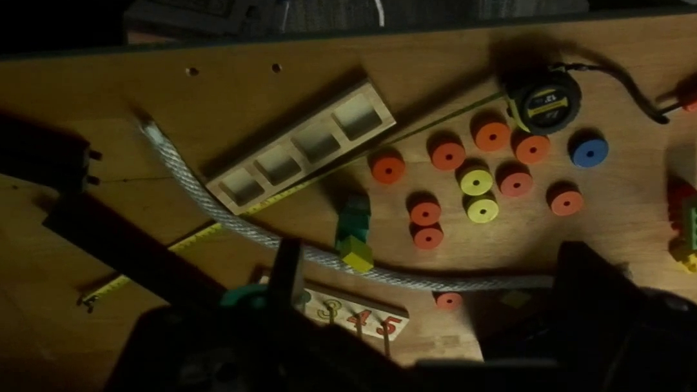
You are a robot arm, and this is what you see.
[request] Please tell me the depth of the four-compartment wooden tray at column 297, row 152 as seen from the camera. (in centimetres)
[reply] Approximately 49.8 cm.
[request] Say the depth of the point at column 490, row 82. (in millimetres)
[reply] Roughly 463 mm from the viewpoint.
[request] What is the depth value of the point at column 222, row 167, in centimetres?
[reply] The camera is 52.3 cm from the point at column 222, row 167.
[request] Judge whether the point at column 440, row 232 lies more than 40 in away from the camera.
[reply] No
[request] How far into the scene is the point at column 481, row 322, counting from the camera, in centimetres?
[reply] 69.0 cm.
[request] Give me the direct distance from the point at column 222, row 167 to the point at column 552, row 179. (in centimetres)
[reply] 36.9 cm or so.
